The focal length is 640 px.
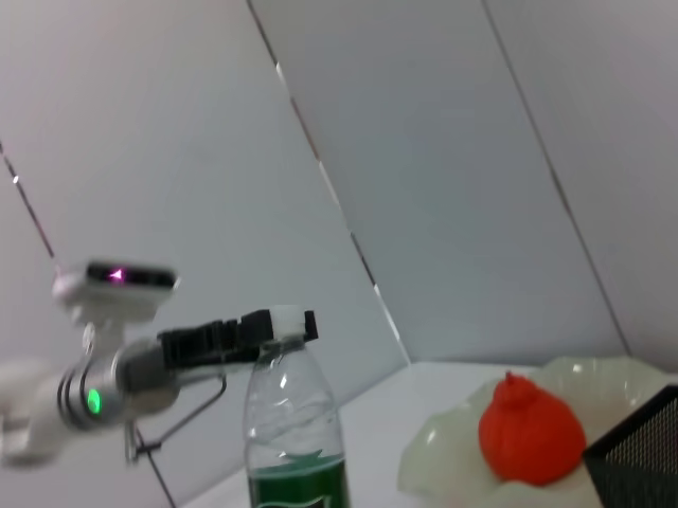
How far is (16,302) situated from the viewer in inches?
32.26

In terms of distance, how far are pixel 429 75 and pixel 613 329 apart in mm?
354

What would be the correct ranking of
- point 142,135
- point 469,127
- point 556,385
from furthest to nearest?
point 142,135, point 469,127, point 556,385

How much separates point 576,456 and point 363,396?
493mm

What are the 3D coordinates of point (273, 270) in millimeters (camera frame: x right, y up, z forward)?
(-109, -22, 965)

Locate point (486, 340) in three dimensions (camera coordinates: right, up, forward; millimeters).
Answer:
(188, -113, 859)

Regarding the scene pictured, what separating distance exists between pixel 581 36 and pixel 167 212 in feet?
1.898

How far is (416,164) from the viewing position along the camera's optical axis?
0.840 m

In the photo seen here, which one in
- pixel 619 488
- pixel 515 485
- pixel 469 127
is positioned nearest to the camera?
pixel 619 488

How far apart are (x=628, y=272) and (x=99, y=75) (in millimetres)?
714

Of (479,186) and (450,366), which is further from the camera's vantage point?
(450,366)

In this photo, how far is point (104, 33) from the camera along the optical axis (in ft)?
2.935

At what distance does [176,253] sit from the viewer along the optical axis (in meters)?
0.906

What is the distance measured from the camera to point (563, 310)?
0.731 metres

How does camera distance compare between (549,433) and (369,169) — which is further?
(369,169)

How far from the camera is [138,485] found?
0.861m

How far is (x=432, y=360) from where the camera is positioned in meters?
0.984

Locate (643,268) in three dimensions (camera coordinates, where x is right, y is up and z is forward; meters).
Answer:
(0.288, -0.012, 0.628)

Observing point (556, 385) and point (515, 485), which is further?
point (556, 385)

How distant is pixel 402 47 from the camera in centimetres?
78.2

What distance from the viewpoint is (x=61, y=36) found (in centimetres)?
87.0

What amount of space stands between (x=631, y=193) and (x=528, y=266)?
16.7 centimetres

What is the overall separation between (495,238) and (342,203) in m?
0.309
